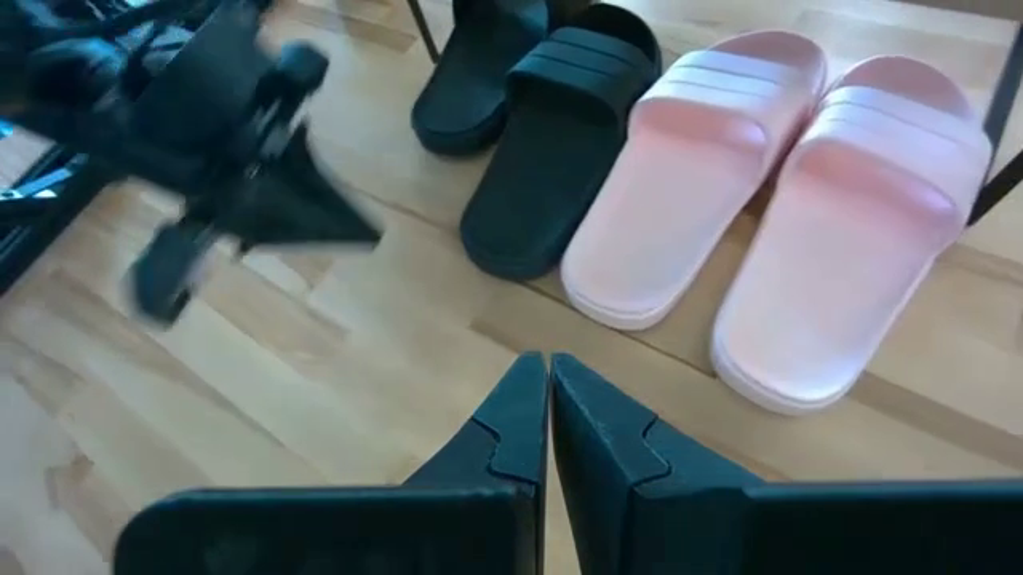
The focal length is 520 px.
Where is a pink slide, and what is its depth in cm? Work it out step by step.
Location: (720, 118)
Endpoints: (631, 128), (740, 208)
Size in pixels = √((740 - 631)² + (208 - 128)²) = 135 px
Real size ≈ 9.4 cm
Depth = focal length · real size / size in pixels = 520 · 9.4 / 135 = 36.2 cm
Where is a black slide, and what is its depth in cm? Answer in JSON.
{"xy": [587, 72], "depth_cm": 37.6}
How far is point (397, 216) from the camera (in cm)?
41.2
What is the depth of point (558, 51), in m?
0.390
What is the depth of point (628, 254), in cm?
32.6
